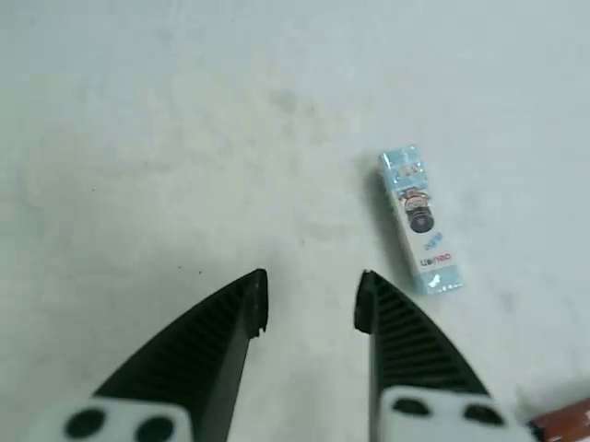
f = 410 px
Between the spot at (47,194) and the small light blue eraser box at (419,222), the distance is 17 centimeters.
Between the spot at (157,169) and the spot at (182,389), the distance is 13 centimeters.
Between the spot at (376,137) and the spot at (539,347), the distance is 11 centimeters.
Between the spot at (51,395) and the spot at (494,302), the distance is 19 centimeters.
